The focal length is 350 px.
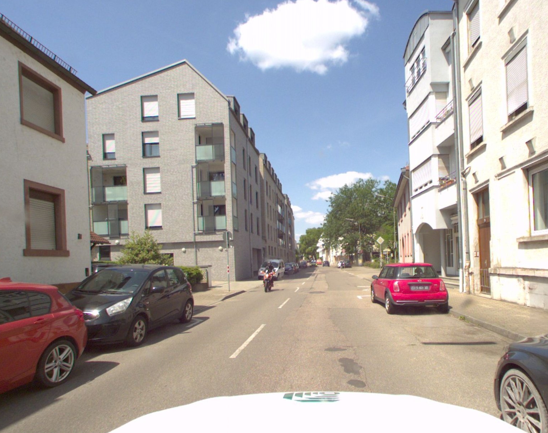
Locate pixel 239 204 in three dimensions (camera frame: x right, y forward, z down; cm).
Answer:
(-279, 3107, -90)

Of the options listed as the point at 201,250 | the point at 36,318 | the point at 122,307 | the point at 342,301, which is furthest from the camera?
the point at 201,250

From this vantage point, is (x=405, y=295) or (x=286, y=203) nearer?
(x=405, y=295)

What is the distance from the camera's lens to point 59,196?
1040 centimetres

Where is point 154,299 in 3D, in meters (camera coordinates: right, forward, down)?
(-2.70, 8.13, 1.91)

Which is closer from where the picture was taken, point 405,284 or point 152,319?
point 152,319

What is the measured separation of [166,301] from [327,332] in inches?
154

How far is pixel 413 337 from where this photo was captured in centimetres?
642

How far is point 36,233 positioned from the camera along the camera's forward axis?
968cm

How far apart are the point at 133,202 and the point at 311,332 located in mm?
25577

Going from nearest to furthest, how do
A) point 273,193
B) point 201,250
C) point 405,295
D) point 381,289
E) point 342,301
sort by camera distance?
1. point 405,295
2. point 381,289
3. point 342,301
4. point 201,250
5. point 273,193

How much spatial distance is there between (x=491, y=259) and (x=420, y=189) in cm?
725

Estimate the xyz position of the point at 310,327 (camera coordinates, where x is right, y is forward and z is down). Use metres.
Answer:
(0.87, 7.70, 2.52)

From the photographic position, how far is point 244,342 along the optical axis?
664 cm

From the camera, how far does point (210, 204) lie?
30.7 metres

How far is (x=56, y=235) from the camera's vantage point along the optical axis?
10267 mm

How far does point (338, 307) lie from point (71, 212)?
845 cm

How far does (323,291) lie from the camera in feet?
54.7

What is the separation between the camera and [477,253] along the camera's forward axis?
11.6m

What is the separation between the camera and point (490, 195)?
10.5 metres

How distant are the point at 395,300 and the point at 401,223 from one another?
21940 millimetres

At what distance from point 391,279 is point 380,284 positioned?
1077mm
